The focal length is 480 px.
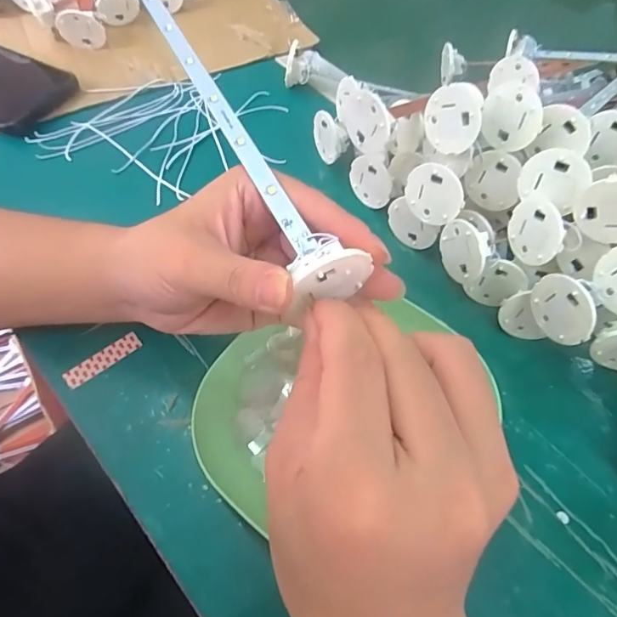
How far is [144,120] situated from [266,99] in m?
0.105

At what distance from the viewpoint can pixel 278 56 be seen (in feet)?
1.459

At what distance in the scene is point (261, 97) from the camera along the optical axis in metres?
0.415

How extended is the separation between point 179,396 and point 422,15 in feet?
2.005

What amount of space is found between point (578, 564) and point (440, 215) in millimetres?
200

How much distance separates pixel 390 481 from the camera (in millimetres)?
123

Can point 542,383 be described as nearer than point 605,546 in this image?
No

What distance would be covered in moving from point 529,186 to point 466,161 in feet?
0.137

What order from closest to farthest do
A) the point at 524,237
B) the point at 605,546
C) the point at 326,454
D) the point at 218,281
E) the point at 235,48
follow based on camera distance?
the point at 326,454 < the point at 218,281 < the point at 605,546 < the point at 524,237 < the point at 235,48

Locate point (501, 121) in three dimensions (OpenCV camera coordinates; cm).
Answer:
(11.8, -11.4, 27.9)

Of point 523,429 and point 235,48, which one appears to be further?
point 235,48

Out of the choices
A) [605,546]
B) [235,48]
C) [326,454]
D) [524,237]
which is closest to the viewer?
[326,454]

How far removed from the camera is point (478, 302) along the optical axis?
30.9 cm

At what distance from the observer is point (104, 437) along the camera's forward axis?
0.270 meters

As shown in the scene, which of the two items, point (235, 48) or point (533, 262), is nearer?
point (533, 262)

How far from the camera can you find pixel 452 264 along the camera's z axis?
0.957 feet

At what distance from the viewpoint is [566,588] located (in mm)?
231

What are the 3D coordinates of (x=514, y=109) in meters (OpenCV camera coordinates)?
(0.122, -0.118, 0.269)

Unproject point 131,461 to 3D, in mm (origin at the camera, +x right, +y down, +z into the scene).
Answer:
(-93, 81, 263)

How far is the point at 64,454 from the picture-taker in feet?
1.574

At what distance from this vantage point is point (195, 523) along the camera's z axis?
248 mm

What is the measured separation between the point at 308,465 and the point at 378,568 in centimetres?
3.2

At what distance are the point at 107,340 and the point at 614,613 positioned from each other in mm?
305
